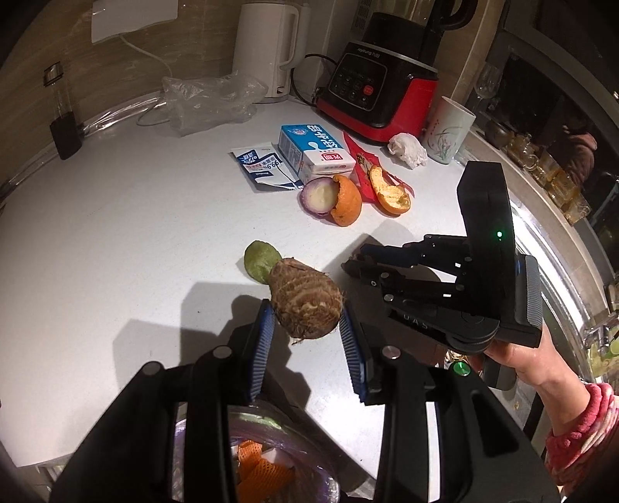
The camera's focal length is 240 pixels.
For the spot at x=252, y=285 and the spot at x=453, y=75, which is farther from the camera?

spot at x=453, y=75

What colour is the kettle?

The kettle is white.

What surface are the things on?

A white kitchen counter

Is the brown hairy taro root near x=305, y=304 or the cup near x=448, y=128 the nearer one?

brown hairy taro root

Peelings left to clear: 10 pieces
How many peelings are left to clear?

10 pieces

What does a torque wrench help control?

How tightly a fastener is turned

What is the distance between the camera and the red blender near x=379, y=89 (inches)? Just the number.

13.2

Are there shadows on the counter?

Yes, clear dark shadows

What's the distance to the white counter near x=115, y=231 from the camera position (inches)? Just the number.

8.3

